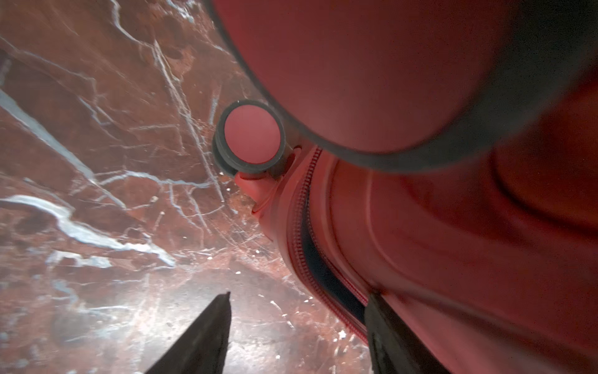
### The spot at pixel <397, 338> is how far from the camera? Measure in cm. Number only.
6.8

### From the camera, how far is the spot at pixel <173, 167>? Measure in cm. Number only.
18.4

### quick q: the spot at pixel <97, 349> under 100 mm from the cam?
No

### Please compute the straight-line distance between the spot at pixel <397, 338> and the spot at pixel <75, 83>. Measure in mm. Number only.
250

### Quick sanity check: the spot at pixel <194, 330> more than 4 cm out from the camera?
Yes

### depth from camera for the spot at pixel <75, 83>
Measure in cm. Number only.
15.8

